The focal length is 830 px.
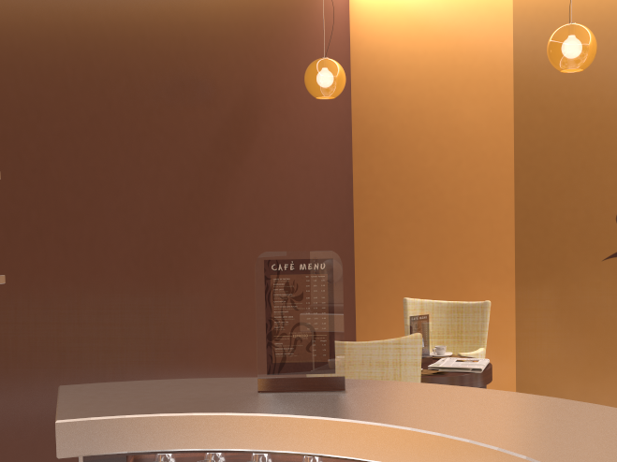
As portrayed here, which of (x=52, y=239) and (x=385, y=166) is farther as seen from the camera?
(x=385, y=166)

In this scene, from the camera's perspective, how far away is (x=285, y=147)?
6.58 meters

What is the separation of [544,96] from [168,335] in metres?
3.41

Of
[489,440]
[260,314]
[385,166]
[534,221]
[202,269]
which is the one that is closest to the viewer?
[489,440]

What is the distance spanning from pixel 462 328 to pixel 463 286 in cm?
70

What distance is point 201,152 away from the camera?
5.67 meters

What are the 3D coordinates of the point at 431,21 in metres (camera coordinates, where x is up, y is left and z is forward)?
(1.75, -1.03, 6.98)

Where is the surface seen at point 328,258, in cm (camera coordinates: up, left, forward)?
(-8, -6, 244)

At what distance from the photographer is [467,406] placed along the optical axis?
7.09 feet

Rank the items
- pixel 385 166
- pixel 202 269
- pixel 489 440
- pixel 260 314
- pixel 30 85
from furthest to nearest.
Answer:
1. pixel 385 166
2. pixel 202 269
3. pixel 30 85
4. pixel 260 314
5. pixel 489 440

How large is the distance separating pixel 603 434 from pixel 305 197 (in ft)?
16.7

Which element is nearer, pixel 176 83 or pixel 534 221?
pixel 176 83

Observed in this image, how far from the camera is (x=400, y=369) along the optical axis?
4.23 m

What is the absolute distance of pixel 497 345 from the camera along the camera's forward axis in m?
6.68

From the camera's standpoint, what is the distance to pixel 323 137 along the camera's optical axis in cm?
705

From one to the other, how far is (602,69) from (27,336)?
4471mm

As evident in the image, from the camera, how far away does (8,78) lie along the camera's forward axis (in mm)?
4020

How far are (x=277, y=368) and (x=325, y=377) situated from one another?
14 centimetres

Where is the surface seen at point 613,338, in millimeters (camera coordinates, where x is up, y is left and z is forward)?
(-814, -2324, 6138)

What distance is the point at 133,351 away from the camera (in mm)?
4958

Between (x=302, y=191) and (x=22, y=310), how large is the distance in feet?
10.2

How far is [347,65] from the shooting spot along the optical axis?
739 centimetres

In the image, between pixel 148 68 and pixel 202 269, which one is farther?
pixel 202 269
